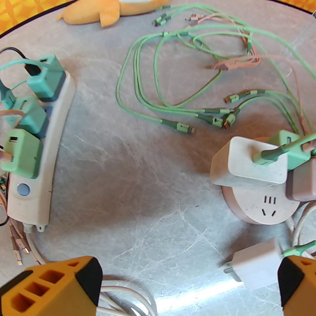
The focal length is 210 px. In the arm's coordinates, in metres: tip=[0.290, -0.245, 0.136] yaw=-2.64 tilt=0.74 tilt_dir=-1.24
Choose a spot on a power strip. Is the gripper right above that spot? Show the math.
Power strip: pixel (59, 130)
Where the gripper would land: (155, 236)
Error right in the image ≈ -0.119 m
Error up in the image ≈ 0.114 m
Image right, in the arm's axes = (cos(yaw), sin(yaw)) = (cos(-2.64), sin(-2.64)) = (-0.877, -0.481)
Image up, in the arm's axes = (-sin(yaw), cos(yaw)) = (0.481, -0.877)
Move = error right × image right + error up × image up = -0.119 × (-0.877, -0.481) + 0.114 × (0.481, -0.877) = (0.159, -0.043) m
Target = tip + move = (0.290, -0.245) + (0.159, -0.043) = (0.449, -0.288) m
Distance to move = √(0.159² + (-0.043)²) = 0.165 m
Lined up (within 0.02 m)? 0.165 ≥ 0.02, so no
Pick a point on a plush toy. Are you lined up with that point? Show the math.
Plush toy: pixel (93, 12)
Where the gripper would land: (155, 236)
Error right in the image ≈ -0.118 m
Error up in the image ≈ 0.309 m
Image right, in the arm's axes = (cos(yaw), sin(yaw)) = (cos(-2.64), sin(-2.64)) = (-0.877, -0.481)
Image up, in the arm's axes = (-sin(yaw), cos(yaw)) = (0.481, -0.877)
Move = error right × image right + error up × image up = -0.118 × (-0.877, -0.481) + 0.309 × (0.481, -0.877) = (0.252, -0.214) m
Target = tip + move = (0.290, -0.245) + (0.252, -0.214) = (0.542, -0.459) m
Distance to move = √(0.252² + (-0.214)²) = 0.331 m
Lined up (within 0.02 m)? 0.331 ≥ 0.02, so no
